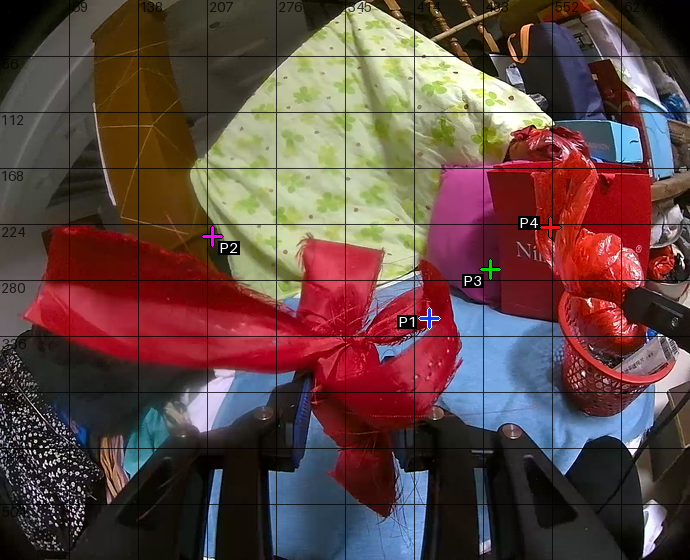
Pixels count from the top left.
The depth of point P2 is 111.6 centimetres.
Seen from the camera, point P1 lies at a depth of 11.8 centimetres.
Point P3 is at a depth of 55.2 centimetres.
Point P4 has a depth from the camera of 10.7 centimetres.
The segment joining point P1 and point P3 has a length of 53.5 centimetres.
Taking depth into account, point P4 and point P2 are 126.7 centimetres apart.
